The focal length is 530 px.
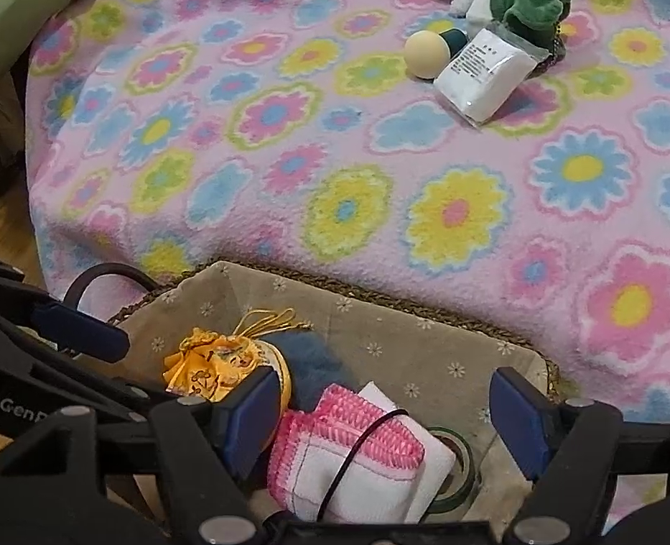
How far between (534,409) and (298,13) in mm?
506

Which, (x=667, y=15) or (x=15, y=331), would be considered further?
(x=667, y=15)

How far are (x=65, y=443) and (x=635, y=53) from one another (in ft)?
1.497

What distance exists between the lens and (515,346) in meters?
0.262

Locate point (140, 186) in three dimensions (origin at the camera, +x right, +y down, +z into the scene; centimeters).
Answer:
(-14.9, -6.4, 38.8)

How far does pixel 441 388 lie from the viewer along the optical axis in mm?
288

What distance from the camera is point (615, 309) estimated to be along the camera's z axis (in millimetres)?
242

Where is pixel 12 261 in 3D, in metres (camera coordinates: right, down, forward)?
(-0.903, -0.021, 1.305)

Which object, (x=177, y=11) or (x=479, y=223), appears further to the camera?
(x=177, y=11)

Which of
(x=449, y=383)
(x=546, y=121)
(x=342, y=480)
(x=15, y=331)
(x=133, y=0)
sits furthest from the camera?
(x=133, y=0)

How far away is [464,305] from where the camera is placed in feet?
0.906

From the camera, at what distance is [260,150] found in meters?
0.375

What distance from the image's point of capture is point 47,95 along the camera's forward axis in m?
0.502

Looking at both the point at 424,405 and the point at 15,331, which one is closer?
the point at 15,331

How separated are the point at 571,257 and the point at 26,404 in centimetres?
25.2

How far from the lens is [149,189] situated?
382 millimetres

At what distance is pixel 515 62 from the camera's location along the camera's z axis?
0.314 m

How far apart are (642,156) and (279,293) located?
9.59 inches

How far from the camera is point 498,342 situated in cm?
26.6

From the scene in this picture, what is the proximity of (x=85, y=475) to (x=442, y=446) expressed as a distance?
20.3 cm

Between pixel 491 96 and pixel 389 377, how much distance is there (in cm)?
19.0

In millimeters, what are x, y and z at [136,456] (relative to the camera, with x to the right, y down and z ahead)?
(-36, 33, 87)

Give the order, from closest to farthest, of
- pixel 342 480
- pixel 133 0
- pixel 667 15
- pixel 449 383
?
pixel 342 480
pixel 449 383
pixel 667 15
pixel 133 0
